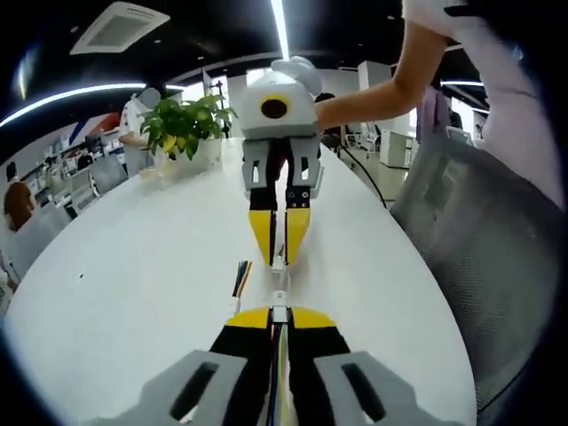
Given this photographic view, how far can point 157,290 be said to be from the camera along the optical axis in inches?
7.69

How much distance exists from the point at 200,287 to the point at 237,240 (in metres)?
0.098

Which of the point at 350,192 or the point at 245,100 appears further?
the point at 350,192

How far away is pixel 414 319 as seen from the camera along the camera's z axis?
0.138 meters

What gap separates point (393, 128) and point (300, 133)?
5406mm

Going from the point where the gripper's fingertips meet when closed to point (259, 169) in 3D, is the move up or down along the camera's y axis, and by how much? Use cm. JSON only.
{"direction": "up", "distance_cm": 10.2}

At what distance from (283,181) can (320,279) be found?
12.78 inches

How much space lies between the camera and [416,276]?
18.4 cm

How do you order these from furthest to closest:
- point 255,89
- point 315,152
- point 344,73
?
point 344,73 > point 315,152 > point 255,89

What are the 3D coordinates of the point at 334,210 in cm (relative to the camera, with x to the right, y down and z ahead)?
(9.6, -2.0, 33.4)

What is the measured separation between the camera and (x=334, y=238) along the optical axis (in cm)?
26.7

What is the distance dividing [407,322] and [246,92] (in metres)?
0.271

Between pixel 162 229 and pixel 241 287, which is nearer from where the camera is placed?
pixel 241 287

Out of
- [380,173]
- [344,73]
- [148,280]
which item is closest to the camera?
[148,280]

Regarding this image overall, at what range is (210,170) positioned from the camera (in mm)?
658

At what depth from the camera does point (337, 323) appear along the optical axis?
0.508ft

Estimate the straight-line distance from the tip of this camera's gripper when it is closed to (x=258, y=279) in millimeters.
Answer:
94

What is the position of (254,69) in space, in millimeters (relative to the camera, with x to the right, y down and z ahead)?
(-846, -4704, 4352)

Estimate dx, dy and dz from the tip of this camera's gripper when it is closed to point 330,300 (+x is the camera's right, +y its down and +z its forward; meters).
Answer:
(0.054, 0.032, 0.055)

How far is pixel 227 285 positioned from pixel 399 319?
19.6 cm

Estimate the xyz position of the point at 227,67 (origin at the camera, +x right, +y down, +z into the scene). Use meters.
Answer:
(-1.694, -4.825, 4.228)

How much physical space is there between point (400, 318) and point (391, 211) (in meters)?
0.233

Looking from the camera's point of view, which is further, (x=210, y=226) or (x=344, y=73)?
(x=344, y=73)

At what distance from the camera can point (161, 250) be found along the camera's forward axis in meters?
0.267

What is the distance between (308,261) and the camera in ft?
0.764

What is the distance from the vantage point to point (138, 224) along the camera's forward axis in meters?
0.357

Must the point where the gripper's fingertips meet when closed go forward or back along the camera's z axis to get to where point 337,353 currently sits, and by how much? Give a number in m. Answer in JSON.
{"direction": "back", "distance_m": 0.066}
